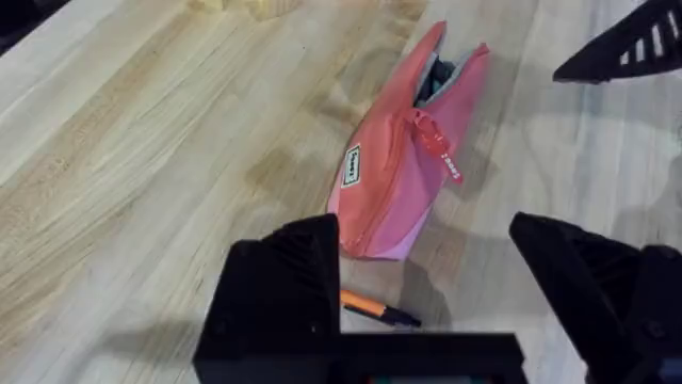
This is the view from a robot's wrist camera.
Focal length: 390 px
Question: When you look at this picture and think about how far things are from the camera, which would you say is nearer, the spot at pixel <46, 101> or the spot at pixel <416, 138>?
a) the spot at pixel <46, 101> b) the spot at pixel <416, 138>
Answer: b

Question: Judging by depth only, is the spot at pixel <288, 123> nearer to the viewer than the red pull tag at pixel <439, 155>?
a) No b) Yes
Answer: a

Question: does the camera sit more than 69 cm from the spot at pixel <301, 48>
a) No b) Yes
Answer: a

